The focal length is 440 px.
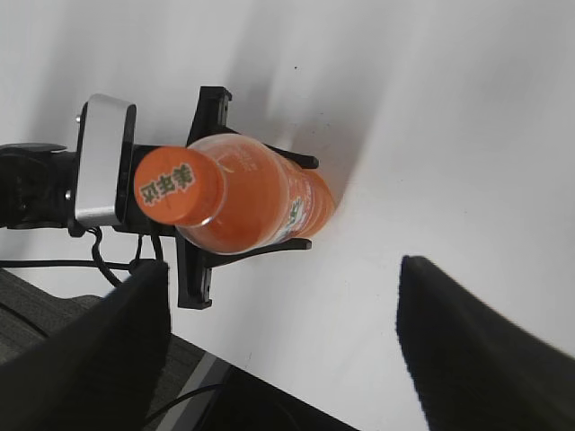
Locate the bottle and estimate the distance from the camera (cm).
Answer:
(278, 202), 22.3 cm

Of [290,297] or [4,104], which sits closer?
[290,297]

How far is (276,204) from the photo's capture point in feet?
0.724

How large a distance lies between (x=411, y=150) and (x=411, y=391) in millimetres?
200

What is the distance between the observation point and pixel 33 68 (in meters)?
0.498

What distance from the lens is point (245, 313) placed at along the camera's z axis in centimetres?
41.7

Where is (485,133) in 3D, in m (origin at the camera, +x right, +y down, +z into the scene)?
(0.153, -0.051, 0.347)

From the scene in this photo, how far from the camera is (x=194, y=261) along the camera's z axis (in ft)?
1.020

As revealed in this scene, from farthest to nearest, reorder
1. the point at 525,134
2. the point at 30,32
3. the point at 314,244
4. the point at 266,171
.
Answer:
the point at 30,32
the point at 314,244
the point at 525,134
the point at 266,171

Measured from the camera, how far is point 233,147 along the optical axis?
0.685 ft

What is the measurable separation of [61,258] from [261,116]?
0.277 metres

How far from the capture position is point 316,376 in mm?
396

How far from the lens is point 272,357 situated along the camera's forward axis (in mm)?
409

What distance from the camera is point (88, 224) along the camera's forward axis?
0.836 feet

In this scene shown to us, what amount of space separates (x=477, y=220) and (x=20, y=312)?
5.323 ft

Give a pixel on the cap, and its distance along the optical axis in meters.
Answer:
(178, 188), 0.170 meters

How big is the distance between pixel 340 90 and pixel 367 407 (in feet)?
0.902

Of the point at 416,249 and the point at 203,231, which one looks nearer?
the point at 203,231

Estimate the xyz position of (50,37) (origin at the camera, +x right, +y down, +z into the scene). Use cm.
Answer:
(-26.3, -17.8, 48.9)
